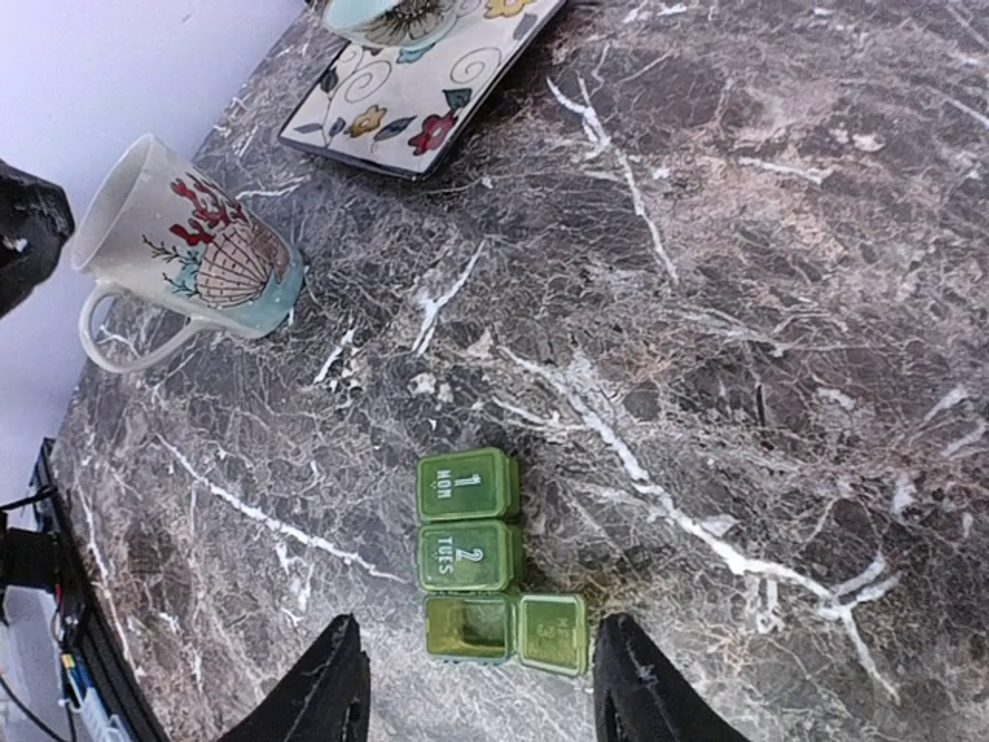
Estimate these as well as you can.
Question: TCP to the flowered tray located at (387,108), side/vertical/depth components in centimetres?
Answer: left by 7.0 cm, up by 11.0 cm and forward by 33.6 cm

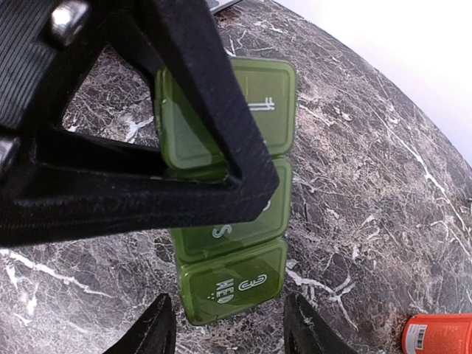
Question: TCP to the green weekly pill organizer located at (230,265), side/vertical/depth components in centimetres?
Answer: right by 0.0 cm, up by 2.9 cm and back by 0.4 cm

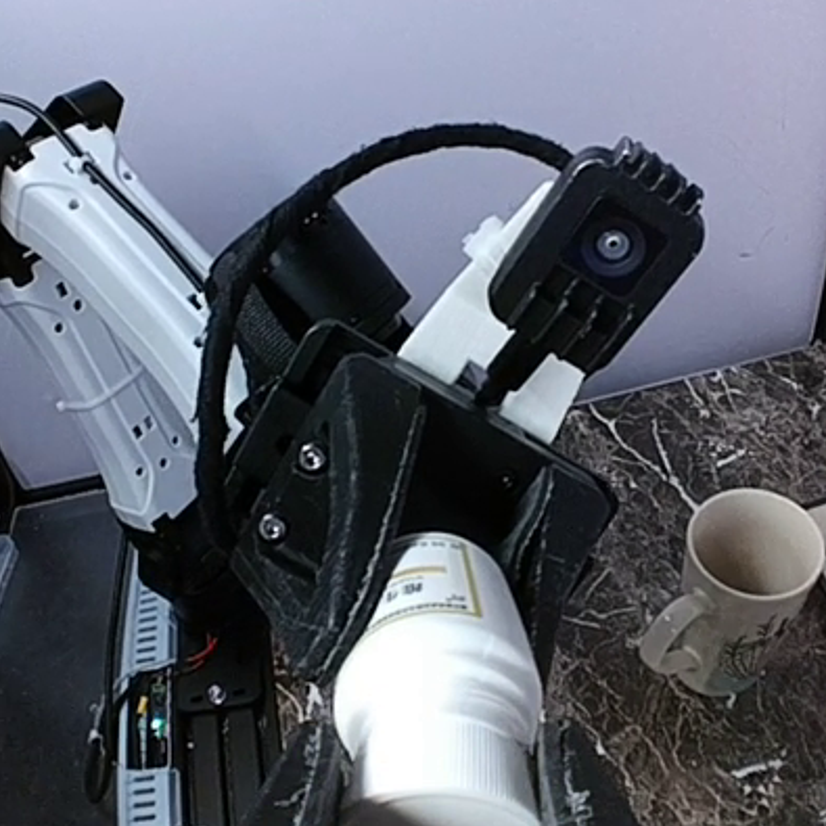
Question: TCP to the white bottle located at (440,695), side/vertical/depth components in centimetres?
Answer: right by 0.0 cm, up by 1.0 cm and forward by 0.3 cm

